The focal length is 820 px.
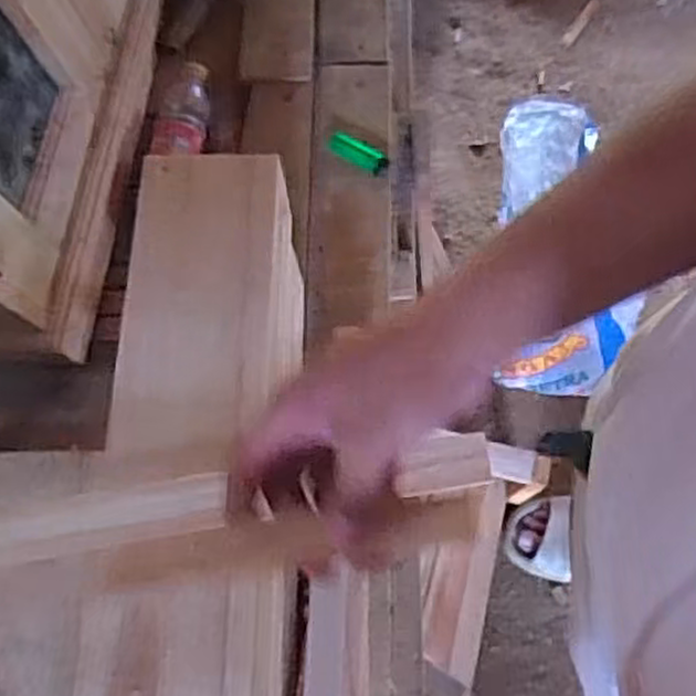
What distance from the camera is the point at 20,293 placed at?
76.5 centimetres

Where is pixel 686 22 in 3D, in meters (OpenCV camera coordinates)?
(0.716, -0.686, 1.590)

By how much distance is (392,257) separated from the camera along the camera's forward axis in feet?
2.930

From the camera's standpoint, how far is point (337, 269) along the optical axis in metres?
0.871

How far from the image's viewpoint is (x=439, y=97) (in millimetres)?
1579

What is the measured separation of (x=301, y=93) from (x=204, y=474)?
19.98 inches

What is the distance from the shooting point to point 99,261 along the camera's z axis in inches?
34.87

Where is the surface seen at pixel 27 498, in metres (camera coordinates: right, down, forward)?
(-0.220, 0.099, 0.620)

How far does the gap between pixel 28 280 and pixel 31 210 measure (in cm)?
6.6

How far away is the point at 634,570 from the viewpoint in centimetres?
39.0

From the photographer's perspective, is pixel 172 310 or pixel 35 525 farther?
pixel 172 310

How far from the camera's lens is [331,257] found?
872 millimetres

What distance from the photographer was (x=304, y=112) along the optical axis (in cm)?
91.2

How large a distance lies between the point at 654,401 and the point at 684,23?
150.3 cm

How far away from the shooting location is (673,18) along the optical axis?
1.593 meters

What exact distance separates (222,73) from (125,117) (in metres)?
0.118

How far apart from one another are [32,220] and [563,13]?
1269 millimetres

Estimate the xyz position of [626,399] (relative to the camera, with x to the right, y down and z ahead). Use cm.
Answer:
(15.2, 2.7, 44.0)

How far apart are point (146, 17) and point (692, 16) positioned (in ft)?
3.948
